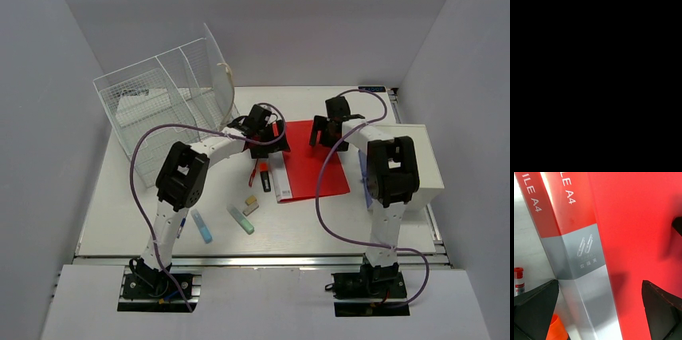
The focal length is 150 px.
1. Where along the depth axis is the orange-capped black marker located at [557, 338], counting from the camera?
The distance from the camera to the orange-capped black marker located at [557, 338] is 155 mm.
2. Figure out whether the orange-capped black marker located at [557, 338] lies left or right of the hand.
To grasp the orange-capped black marker located at [557, 338], the jaws have to slide left.
